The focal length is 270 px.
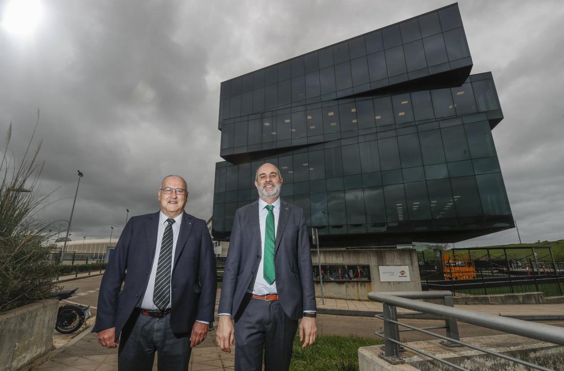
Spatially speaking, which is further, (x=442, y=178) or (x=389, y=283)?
(x=442, y=178)

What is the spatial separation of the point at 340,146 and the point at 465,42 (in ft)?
39.9

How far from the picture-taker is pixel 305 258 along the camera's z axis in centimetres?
247

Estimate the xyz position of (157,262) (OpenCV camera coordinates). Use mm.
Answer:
(-1144, 704, 2455)

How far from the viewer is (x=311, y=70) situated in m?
25.9

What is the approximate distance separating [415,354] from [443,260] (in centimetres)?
1683

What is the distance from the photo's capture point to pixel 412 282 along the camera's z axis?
1375 centimetres

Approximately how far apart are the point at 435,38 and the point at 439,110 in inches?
241

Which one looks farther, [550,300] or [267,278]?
[550,300]

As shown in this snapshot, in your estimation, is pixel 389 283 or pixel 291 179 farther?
pixel 291 179

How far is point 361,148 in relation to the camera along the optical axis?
21.9 meters

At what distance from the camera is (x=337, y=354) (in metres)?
4.67

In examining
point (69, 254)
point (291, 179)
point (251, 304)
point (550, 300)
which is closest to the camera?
point (251, 304)

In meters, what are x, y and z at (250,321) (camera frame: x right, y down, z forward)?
(-0.26, 1.11, 2.19)

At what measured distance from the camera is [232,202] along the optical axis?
82.8 ft

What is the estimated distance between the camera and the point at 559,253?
46531mm

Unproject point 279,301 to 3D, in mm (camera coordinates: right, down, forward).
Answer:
(-25, 979, 2256)

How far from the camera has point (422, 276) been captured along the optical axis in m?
15.7

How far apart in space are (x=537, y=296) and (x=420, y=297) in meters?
13.9

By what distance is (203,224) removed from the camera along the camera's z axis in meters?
2.84

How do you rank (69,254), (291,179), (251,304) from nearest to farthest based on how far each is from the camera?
(251,304), (291,179), (69,254)

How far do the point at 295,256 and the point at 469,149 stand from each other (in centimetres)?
2142

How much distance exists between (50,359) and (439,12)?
29.5m
